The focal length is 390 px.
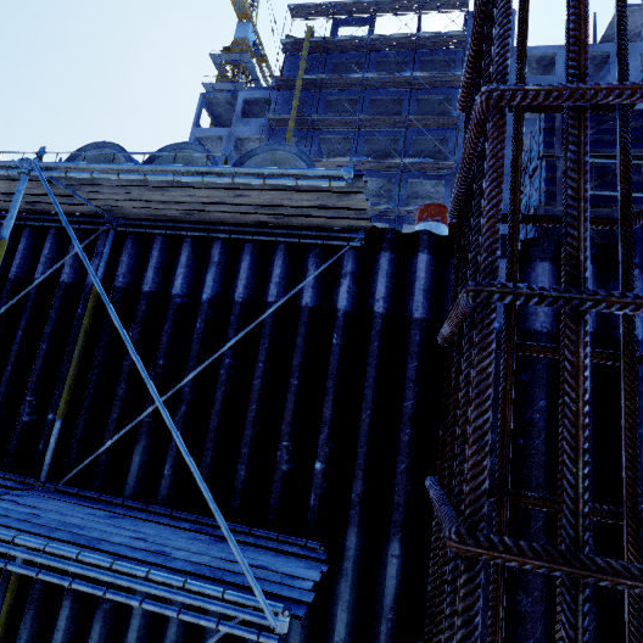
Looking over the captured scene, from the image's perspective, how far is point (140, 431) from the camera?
544 centimetres

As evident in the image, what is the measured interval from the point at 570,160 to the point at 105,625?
673 cm

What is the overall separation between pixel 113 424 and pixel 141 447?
559mm

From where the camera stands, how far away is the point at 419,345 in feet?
16.4

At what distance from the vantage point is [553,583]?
14.1 feet

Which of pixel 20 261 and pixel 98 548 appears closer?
pixel 98 548

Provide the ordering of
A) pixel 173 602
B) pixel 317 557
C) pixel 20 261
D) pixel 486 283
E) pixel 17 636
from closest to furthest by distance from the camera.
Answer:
1. pixel 486 283
2. pixel 317 557
3. pixel 173 602
4. pixel 17 636
5. pixel 20 261

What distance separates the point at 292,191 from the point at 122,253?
3.31 meters

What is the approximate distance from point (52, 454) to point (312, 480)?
3682 millimetres

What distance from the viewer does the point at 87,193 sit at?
5.35 metres

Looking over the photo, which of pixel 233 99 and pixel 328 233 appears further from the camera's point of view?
pixel 233 99

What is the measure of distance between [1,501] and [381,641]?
4669mm

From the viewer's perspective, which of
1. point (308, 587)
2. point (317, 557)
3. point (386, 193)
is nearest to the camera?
point (308, 587)

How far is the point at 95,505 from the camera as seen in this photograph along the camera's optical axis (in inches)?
196

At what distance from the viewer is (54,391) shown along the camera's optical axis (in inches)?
236

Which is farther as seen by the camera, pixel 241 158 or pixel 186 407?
pixel 241 158

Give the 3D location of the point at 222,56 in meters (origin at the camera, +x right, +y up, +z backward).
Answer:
(-13.07, 35.09, -50.86)

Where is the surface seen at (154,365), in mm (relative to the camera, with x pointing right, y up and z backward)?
(-2399, -625, -5651)

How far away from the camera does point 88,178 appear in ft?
16.1

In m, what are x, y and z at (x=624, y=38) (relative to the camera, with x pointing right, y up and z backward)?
(0.96, 0.90, -1.19)

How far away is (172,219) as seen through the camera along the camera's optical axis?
6.17 meters

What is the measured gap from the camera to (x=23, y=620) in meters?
5.19

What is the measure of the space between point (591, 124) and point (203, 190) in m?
6.10
